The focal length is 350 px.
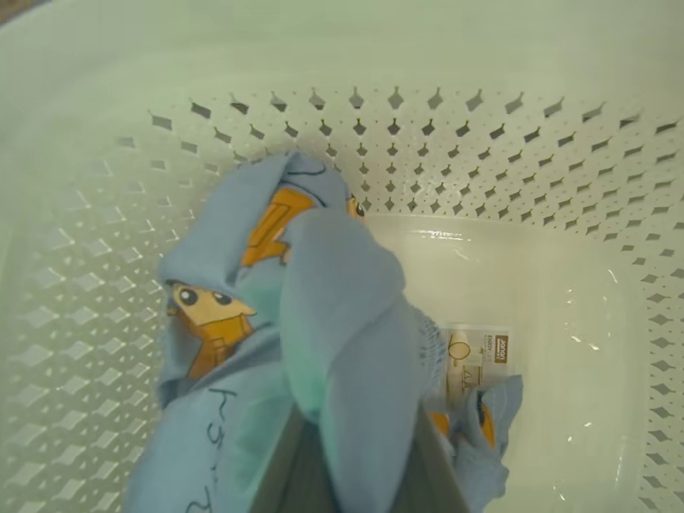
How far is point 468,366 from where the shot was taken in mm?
192

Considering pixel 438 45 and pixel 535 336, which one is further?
pixel 535 336

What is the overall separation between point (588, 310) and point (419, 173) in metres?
0.132

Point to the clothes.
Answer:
(335, 285)

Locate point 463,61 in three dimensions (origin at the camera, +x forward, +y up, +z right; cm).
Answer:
(8.0, 4.6, 2.9)

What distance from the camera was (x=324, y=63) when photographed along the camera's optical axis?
0.084 metres

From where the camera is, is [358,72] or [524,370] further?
[524,370]

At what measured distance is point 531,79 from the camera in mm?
82

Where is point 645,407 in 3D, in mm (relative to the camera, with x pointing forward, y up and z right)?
(167, -79, 159)

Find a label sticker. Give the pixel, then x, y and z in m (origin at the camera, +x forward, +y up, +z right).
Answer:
[478, 356], at (0.192, -0.057, 0.077)

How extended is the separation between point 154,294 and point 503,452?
179mm

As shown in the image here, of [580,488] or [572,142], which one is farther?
[580,488]

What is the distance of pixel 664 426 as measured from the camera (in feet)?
0.517

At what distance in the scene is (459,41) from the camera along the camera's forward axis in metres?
0.074

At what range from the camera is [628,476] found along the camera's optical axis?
0.170m

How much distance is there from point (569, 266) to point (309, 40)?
0.597ft

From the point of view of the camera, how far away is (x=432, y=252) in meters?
0.196

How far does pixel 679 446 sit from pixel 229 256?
0.219m

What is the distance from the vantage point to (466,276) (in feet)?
0.637
